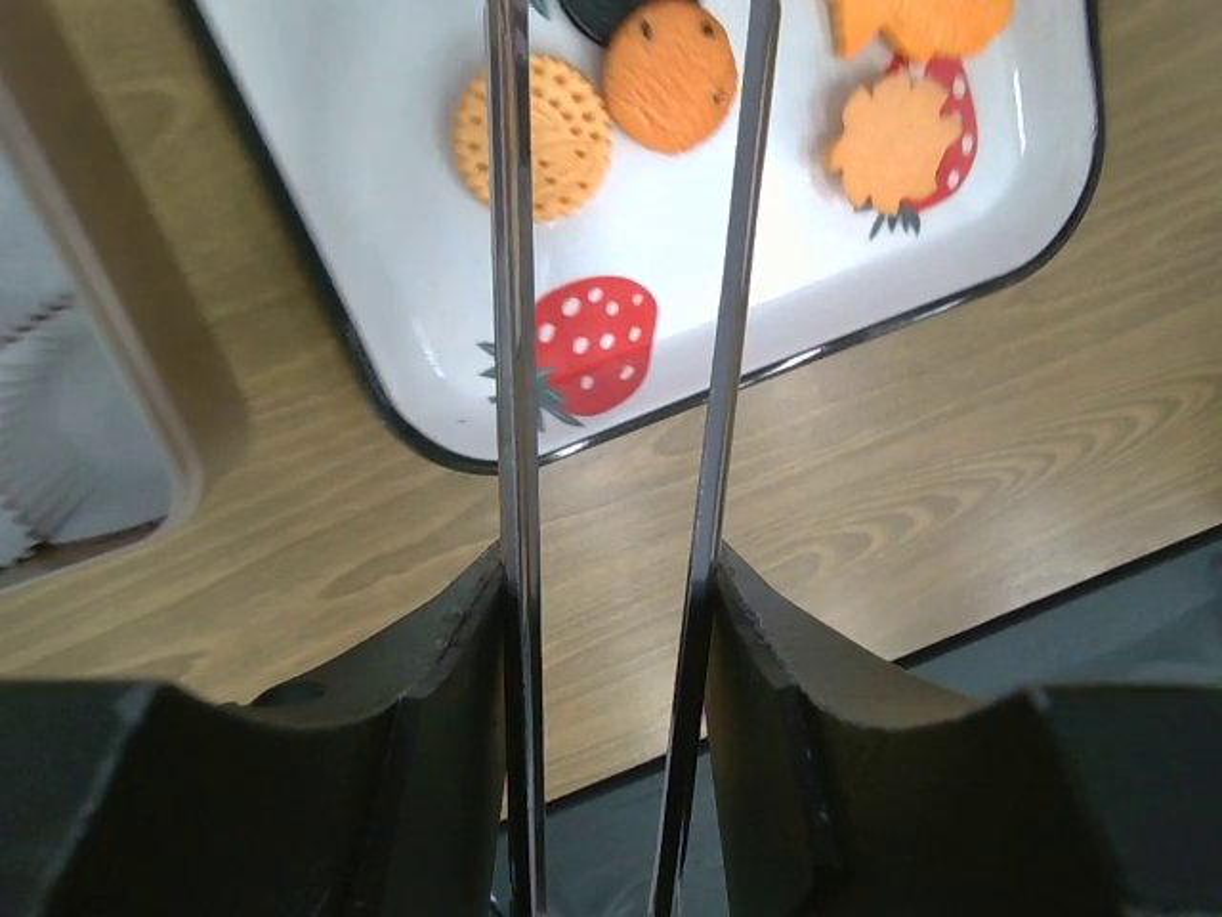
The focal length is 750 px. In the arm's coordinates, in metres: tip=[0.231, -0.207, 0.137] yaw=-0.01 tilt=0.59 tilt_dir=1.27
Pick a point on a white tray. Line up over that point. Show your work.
White tray: at (350, 86)
Going straight down, the gripper lands at: (548, 412)
Error right in the image ~ -0.054 m
Error up in the image ~ 0.102 m
Image right, in the arm's axes = (cos(yaw), sin(yaw)) = (cos(-0.01), sin(-0.01)) = (1.000, -0.010)
Image up, in the arm's axes = (-sin(yaw), cos(yaw)) = (0.010, 1.000)
Move = error right * image right + error up * image up = -0.054 * (1.000, -0.010) + 0.102 * (0.010, 1.000) = (-0.053, 0.103) m
New position = tip + move = (0.231, -0.207) + (-0.053, 0.103) = (0.178, -0.104) m
Distance to move = sqrt((-0.053)**2 + 0.103**2) = 0.116 m
Lined up before the move (within 0.02 m)? 0.116 >= 0.02, so no
